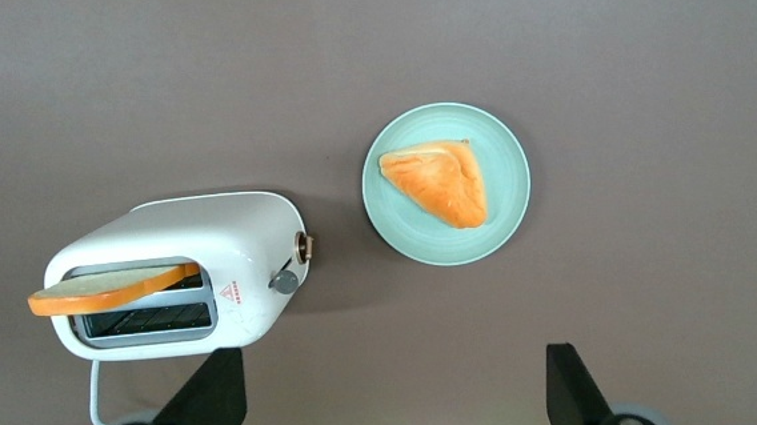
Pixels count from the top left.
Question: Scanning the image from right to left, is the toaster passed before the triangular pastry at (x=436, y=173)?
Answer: No.

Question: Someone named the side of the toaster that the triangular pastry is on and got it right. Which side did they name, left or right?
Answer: Right.

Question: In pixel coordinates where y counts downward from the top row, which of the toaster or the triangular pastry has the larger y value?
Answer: The toaster.

